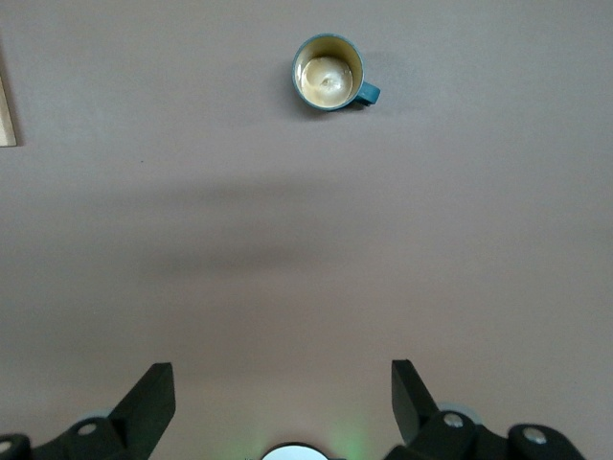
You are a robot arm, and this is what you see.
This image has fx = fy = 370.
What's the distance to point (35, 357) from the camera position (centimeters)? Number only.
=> 64.3
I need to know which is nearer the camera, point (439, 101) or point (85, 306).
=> point (439, 101)
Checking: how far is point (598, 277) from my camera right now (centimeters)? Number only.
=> 56.5
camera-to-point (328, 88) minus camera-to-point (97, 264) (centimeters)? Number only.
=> -8.2
